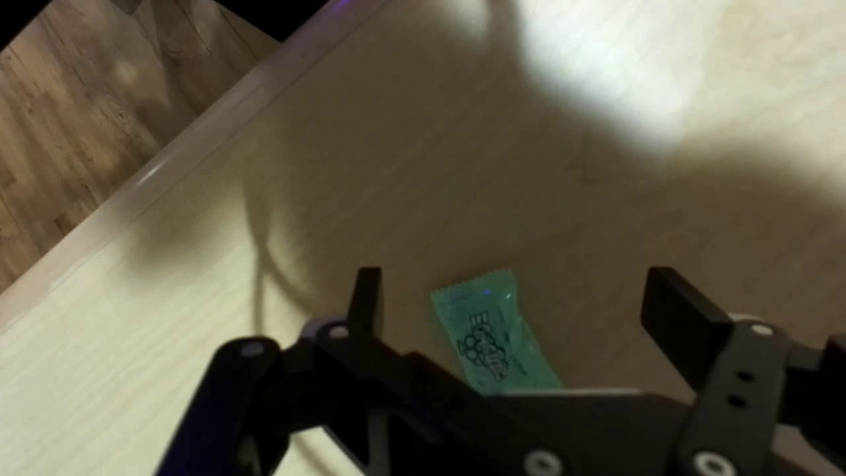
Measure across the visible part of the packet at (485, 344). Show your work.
Real size ≈ 3.2 cm
Edge pixels: (457, 357), (527, 326)
Size in the image = √((527 - 457)² + (357 - 326)²) = 77 px
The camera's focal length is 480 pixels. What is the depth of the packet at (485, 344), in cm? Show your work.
Depth = focal length · real size / size in the image = 480 · 3.2 / 77 = 19.9 cm
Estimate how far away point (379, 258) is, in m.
0.213
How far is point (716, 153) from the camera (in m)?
0.178
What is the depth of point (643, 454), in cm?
8.2
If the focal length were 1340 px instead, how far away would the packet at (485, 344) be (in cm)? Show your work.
Depth = focal length · real size / size in the image = 1340 · 3.2 / 77 = 55.7 cm
